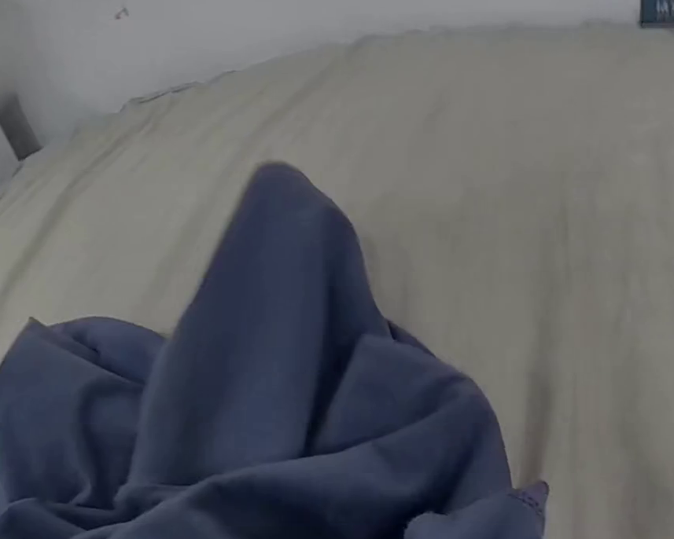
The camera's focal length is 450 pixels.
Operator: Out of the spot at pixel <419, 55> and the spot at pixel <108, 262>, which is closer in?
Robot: The spot at pixel <108, 262> is in front.
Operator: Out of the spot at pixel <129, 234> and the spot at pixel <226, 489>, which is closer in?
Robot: The spot at pixel <226, 489> is in front.
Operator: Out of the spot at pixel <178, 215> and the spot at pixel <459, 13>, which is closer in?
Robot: The spot at pixel <178, 215> is in front.
